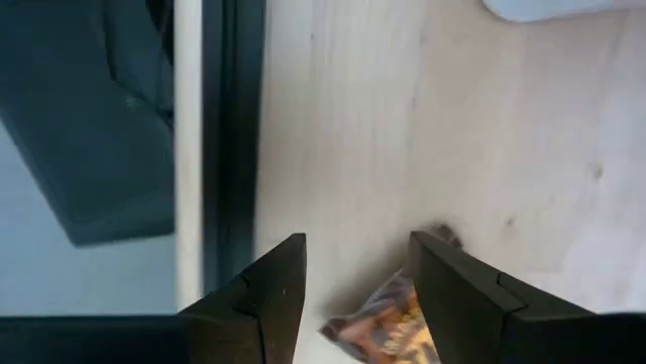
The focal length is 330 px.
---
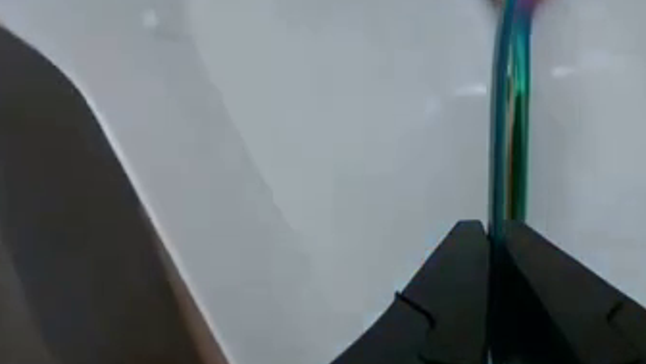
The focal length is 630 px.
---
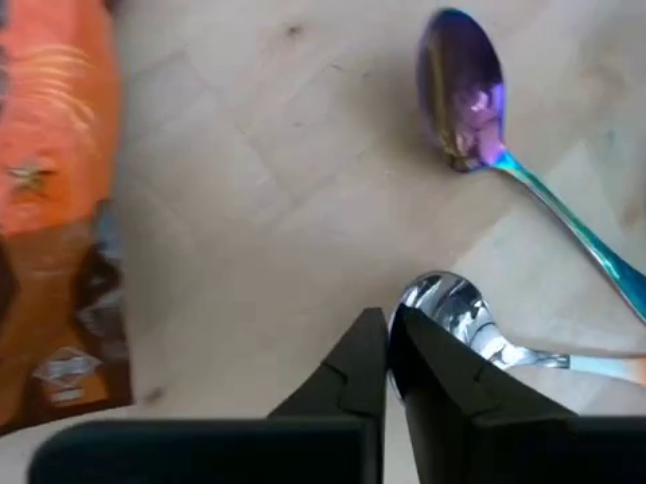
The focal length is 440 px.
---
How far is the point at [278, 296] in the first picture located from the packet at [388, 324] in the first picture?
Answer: Around 3.9 in, point to point.
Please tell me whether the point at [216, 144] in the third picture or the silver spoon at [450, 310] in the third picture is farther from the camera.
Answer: The silver spoon at [450, 310] in the third picture.
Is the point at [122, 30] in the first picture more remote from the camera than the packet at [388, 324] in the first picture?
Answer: nope
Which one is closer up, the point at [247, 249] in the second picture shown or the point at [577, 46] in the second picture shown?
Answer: The closer one is the point at [577, 46] in the second picture shown.
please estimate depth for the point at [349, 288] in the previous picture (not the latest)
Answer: I'd say 6.9 in.
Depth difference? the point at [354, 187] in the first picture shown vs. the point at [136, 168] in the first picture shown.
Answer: That's about 0.8 in.
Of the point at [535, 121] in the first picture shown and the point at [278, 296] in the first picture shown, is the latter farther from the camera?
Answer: nope
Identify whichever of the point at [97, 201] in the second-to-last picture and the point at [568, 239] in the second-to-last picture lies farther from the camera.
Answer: The point at [97, 201] in the second-to-last picture is farther.
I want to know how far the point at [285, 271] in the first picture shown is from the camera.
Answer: I'd say 3.0 in.
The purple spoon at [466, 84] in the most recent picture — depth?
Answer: Somewhere near 4.2 in.
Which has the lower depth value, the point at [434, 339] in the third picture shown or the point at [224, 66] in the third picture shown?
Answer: The point at [434, 339] in the third picture shown, I think.
